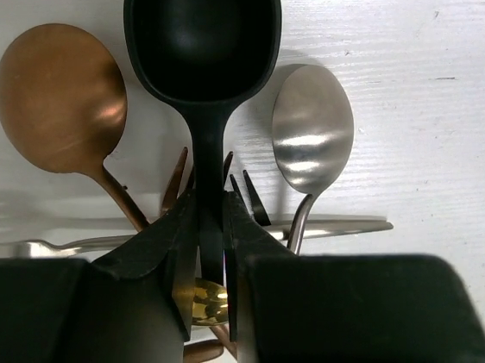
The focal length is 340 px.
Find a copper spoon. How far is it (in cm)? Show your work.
Position in the image: (61, 103)
Edge pixels: (11, 141), (124, 122)
Span in pixels = √((124 - 11)² + (141 - 122)²) = 115 px
Physical span ≈ 4.0 cm
Depth = focal length × physical span / span in pixels = 340 × 4.0 / 115 = 11.8 cm
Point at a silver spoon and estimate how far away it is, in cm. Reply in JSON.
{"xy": [312, 123], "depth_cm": 13.8}
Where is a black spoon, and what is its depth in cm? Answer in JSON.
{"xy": [204, 9], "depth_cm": 10.8}
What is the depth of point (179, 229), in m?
0.10
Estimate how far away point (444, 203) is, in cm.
18.6
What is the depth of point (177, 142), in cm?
14.3
